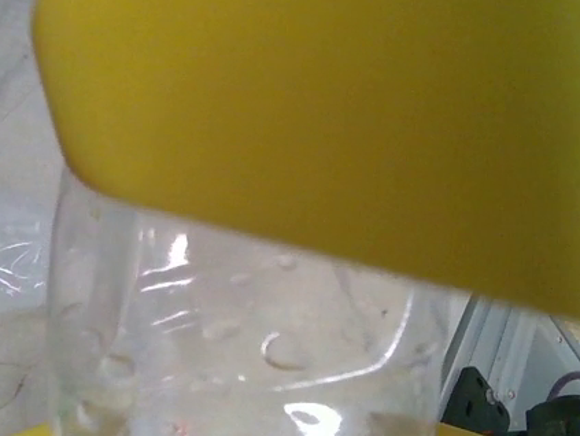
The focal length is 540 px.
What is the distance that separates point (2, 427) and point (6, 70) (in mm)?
204

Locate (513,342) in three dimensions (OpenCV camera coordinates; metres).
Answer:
(0.240, 0.134, 0.597)

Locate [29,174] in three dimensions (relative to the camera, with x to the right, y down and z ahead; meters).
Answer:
(-0.150, -0.025, 0.298)

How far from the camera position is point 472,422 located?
1.603ft

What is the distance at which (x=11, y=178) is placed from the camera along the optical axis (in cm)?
29.0

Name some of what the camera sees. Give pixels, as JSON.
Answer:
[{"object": "clear bottle", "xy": [237, 425]}]

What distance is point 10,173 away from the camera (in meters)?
0.291

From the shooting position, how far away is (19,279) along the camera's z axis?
217 millimetres

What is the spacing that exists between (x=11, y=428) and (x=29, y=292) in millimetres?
77

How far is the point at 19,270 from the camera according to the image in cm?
21.7

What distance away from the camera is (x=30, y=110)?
31.3 cm

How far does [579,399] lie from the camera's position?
0.375 metres

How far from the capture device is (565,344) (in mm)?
684
